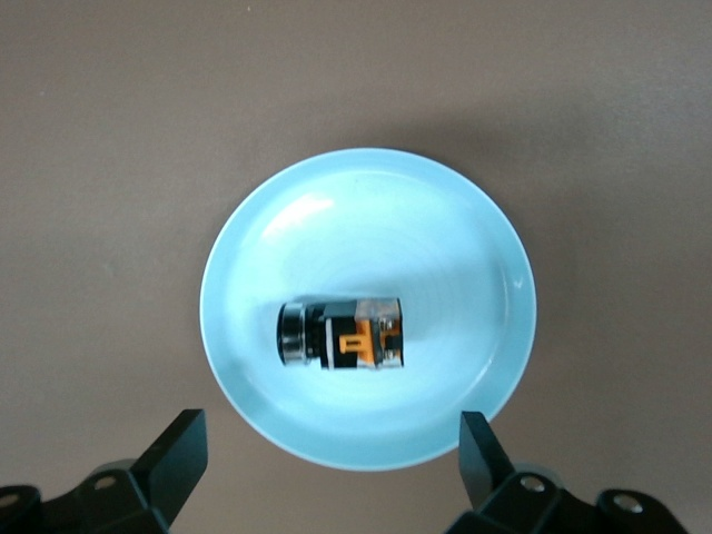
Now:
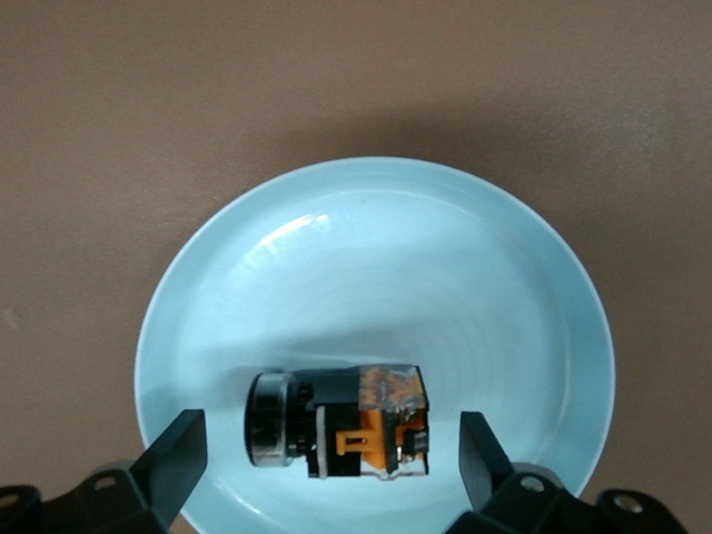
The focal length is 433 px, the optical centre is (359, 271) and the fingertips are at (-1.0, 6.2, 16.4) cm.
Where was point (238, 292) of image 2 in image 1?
[270, 246]
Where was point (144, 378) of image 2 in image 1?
[206, 309]
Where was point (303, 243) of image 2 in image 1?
[315, 210]
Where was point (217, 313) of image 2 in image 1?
[255, 262]
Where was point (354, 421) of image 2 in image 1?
[352, 329]
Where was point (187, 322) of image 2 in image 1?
[234, 269]
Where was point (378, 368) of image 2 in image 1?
[370, 300]
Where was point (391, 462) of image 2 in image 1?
[377, 357]
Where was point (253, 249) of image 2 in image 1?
[279, 216]
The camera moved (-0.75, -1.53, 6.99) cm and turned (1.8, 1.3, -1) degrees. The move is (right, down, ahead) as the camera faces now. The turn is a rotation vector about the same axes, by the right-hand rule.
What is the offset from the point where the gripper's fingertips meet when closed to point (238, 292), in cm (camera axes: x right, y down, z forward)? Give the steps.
Match in image 1: (270, 246)
Lens distortion: small
With the camera's turn undone = (270, 246) rotated by (-1.8, -1.3, 1) degrees = (260, 258)
Parallax in y = 258 - 292 = -34 px
Pixels from centre = 258 - 271 = -13 px
Depth = (focal length · move down - pixels from centre · move ahead) / parallax = (433 · (-1.53) - (-13) · 6.99) / (-34) = (-662.49 - (-90.87)) / (-34) = -571.62 / (-34) = 16.8 cm
Right of the camera = (x - centre x) · depth / focal length = (238 - 359) · 16.8 / 433 = -4.7 cm
Down from the camera = (y - centre y) · depth / focal length = (292 - 271) · 16.8 / 433 = 0.8 cm
From the fingertips = (right, down, depth) - fingertips = (-4.7, 0.8, 16.8) - (-1.0, 6.2, 16.4) = (-3.7, -5.4, 0.4) cm
Is that point where the fingertips would close? no
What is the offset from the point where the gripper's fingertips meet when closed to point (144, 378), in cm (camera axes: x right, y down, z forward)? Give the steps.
Match in image 1: (206, 309)
Lens distortion: small
With the camera's turn undone = (206, 309) rotated by (-1.8, -1.3, 1) degrees = (194, 320)
Parallax in y = 320 - 378 = -58 px
Pixels from centre = 320 - 271 = 49 px
Depth = (focal length · move down - pixels from centre · move ahead) / parallax = (433 · (-1.53) - 49 · 6.99) / (-58) = (-662.49 - 342.51) / (-58) = -1005 / (-58) = 17.3 cm
Right of the camera ≈ -8.8 cm
Down from the camera ≈ 4.3 cm
From the fingertips = (right, down, depth) - fingertips = (-8.8, 4.3, 17.3) - (-1.0, 6.2, 16.4) = (-7.8, -1.9, 0.9) cm
Is that point where the fingertips would close? no
